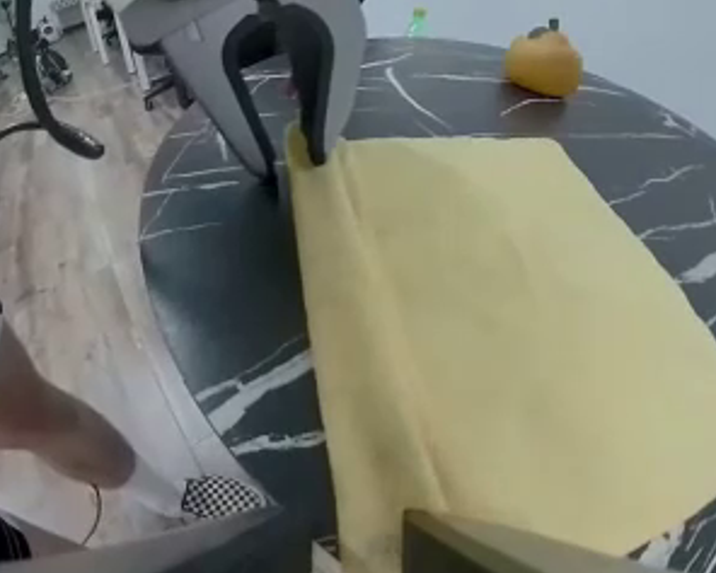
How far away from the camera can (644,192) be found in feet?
0.852

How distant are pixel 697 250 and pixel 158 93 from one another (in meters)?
2.898

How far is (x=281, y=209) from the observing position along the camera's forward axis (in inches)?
8.10

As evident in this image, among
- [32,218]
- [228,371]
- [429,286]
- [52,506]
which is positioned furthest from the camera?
[32,218]

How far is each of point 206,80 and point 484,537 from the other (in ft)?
0.705

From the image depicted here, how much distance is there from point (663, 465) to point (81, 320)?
1.344 metres

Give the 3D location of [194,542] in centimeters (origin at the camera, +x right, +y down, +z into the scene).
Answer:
(-3.8, 5.7, 6.7)

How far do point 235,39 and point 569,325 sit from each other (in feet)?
0.694

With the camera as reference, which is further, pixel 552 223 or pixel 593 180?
pixel 593 180

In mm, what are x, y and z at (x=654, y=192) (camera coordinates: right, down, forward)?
(254, -88, 262)

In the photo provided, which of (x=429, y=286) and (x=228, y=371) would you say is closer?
(x=228, y=371)

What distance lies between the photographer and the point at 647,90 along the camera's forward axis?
61.4cm

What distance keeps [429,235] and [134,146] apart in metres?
2.160

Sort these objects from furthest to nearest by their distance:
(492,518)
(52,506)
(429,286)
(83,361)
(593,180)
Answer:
(83,361) → (52,506) → (593,180) → (429,286) → (492,518)

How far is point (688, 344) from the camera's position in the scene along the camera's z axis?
153 millimetres

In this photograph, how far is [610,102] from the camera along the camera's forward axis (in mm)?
437

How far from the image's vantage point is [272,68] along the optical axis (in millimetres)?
394

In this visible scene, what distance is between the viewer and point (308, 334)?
0.147 meters

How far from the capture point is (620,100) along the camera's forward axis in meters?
0.456

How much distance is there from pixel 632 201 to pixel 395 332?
0.795 ft

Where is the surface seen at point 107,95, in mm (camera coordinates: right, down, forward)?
(-1931, -1536, 2406)

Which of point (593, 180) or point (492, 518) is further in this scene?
point (593, 180)

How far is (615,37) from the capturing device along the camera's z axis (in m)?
0.644
